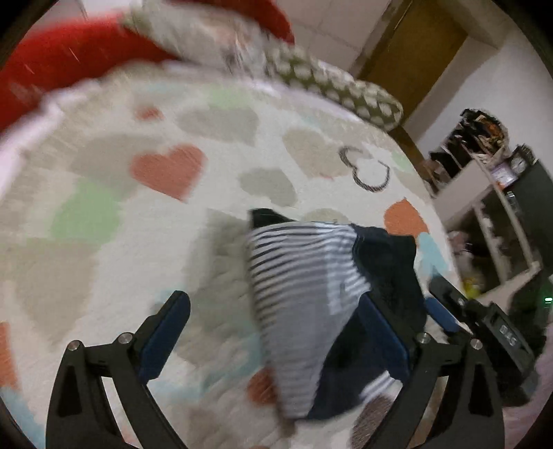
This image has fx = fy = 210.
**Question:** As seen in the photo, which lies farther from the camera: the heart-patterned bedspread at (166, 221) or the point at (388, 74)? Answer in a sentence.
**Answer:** The point at (388, 74) is the more distant one.

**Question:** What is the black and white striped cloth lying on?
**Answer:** The striped cloth is lying on the light patterned bedspread.

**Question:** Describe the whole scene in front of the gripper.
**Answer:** The gripper's two dark fingers point at a bed covered in a pale bedspread with colourful hearts and dots. A crumpled black and white cloth lies on the bed, with a small dark loop beyond it. On the right there is a surface cluttered with small items, and the left side and far end of the view are blurry.

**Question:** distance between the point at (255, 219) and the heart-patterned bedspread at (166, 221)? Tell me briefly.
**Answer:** Around 83 mm, point to point.

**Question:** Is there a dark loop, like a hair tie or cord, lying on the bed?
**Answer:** Yes, there is.

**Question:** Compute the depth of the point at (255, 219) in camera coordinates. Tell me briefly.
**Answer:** Roughly 182 mm.

